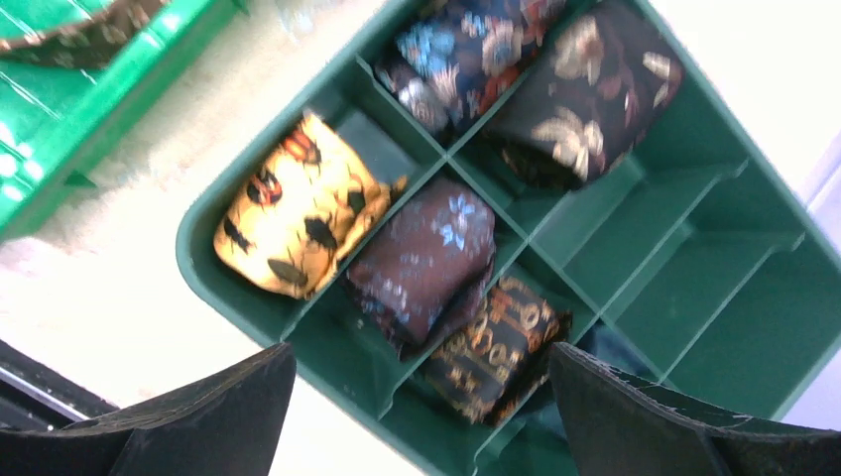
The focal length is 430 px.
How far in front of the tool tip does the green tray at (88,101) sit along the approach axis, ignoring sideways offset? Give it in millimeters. About 91 millimeters, forward only.
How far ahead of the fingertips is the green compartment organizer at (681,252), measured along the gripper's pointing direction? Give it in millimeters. Looks like 133 millimeters.
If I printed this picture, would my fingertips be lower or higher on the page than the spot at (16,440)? The fingertips are higher in the picture.
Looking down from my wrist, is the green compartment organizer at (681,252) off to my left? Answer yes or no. no
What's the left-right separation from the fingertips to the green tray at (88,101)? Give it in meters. 0.140 meters left to line up with the green tray at (88,101).
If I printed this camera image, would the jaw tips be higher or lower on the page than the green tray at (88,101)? The jaw tips are lower in the camera image.
